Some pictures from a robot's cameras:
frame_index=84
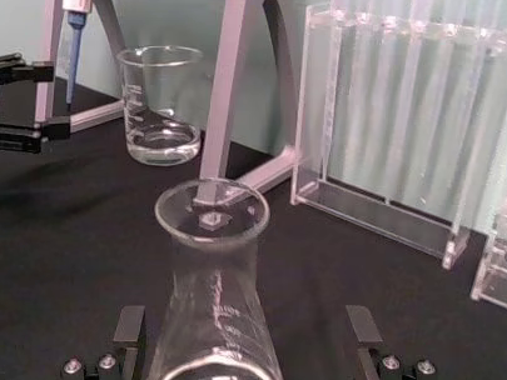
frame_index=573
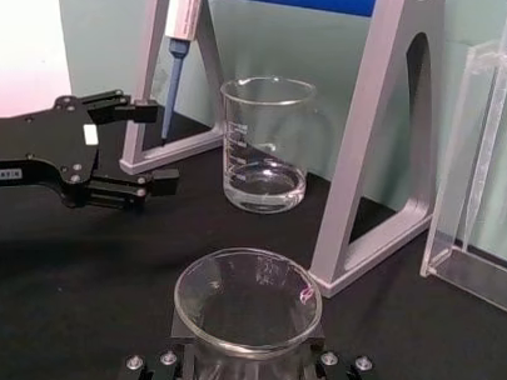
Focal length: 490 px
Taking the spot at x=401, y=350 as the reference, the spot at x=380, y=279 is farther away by 67 mm.
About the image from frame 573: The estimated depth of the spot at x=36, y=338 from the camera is 337 mm.
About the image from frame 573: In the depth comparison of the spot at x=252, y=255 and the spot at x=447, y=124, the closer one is the spot at x=252, y=255.
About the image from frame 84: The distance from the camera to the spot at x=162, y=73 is 496 mm.
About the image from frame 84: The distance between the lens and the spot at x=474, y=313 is 364 mm.
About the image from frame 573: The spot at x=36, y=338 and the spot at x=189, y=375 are 244 mm apart.
